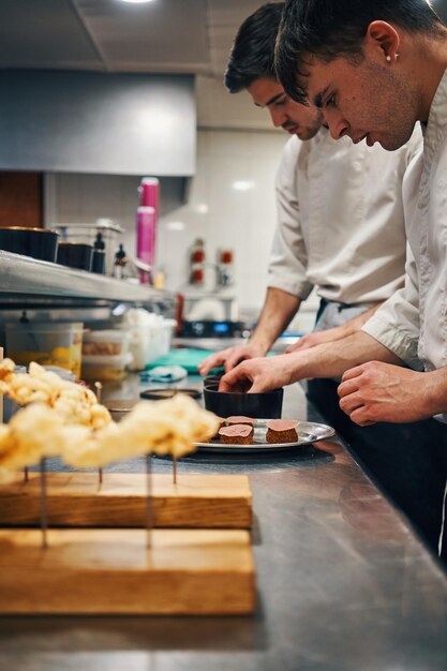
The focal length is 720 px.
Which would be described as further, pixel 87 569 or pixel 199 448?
pixel 199 448

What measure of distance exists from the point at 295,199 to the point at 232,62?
53cm

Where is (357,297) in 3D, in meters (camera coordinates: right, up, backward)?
(0.38, 0.11, -2.04)

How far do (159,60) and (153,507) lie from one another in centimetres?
439

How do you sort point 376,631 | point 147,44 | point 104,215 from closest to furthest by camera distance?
point 376,631
point 147,44
point 104,215

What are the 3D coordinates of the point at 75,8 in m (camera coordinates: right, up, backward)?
(-0.79, 1.76, -3.85)

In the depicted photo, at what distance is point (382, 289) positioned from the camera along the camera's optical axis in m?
1.95

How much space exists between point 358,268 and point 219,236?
15.2ft

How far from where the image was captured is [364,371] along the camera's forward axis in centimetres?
121

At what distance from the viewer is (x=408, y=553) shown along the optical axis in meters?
0.72

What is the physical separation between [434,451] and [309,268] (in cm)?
70

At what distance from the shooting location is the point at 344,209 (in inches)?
82.0

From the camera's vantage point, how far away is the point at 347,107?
1.33 metres

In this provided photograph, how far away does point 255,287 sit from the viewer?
6637mm

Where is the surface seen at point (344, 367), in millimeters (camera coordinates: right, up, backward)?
(270, -70, -1596)

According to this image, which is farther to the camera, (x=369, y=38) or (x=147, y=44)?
(x=147, y=44)

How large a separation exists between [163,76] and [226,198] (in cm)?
185

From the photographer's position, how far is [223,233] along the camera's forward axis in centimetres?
658

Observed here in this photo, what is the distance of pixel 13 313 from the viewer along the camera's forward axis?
6.62 feet

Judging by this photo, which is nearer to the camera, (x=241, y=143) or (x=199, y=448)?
(x=199, y=448)

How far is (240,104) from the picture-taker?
221 inches

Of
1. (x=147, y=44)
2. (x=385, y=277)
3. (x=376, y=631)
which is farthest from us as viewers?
(x=147, y=44)

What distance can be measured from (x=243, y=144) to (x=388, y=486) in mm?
5029
